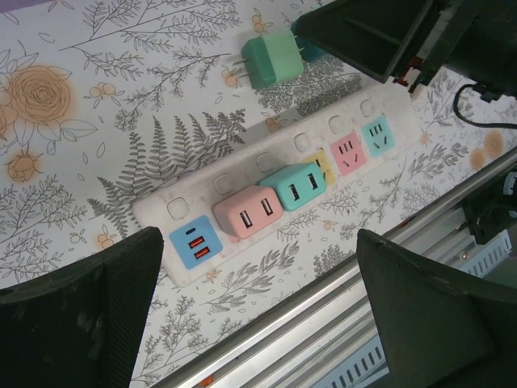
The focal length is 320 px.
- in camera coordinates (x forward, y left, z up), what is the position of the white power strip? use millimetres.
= 253, 51, -3
